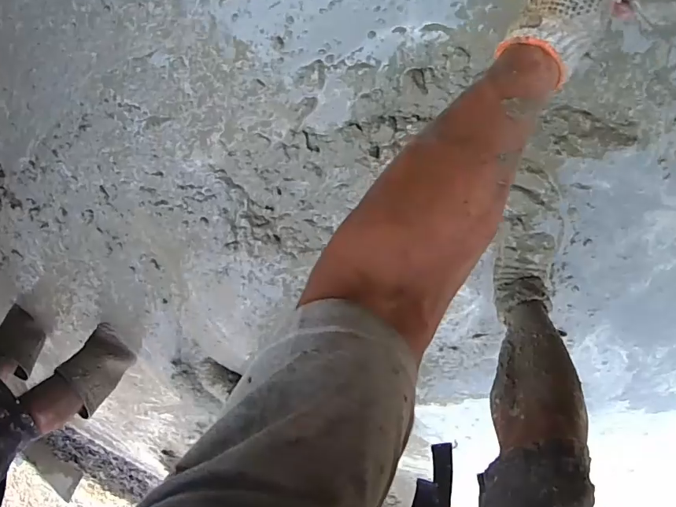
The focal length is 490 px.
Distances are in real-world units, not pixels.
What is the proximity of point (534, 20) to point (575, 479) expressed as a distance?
0.370m

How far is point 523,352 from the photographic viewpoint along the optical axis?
54.1 centimetres

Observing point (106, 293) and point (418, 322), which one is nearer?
point (418, 322)

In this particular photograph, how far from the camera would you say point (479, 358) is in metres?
0.832

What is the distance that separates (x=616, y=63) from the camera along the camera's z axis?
47.3 cm

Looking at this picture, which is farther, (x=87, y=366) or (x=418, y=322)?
(x=87, y=366)

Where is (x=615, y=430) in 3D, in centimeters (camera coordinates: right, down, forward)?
(59.2, 42.6, 91.4)

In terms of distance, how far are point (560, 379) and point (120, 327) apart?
2.924 feet

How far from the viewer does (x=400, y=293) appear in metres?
0.262

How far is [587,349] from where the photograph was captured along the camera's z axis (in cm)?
76.2

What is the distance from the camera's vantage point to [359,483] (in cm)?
18.4

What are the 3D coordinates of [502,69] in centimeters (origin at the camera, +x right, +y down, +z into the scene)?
(10.3, -11.7, 28.1)

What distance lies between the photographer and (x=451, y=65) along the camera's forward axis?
1.797ft

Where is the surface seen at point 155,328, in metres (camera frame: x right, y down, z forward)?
(-0.386, 0.165, 0.961)

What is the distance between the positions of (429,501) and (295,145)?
0.491 metres

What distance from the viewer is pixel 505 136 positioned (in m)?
0.276

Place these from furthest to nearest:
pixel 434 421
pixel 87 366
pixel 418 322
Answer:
1. pixel 434 421
2. pixel 87 366
3. pixel 418 322

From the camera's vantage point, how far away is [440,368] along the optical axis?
2.843ft

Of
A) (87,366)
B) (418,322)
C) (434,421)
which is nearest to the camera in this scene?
(418,322)

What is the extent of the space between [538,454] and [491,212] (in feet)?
0.767

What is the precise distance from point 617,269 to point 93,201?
880mm

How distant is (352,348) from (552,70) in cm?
22.3
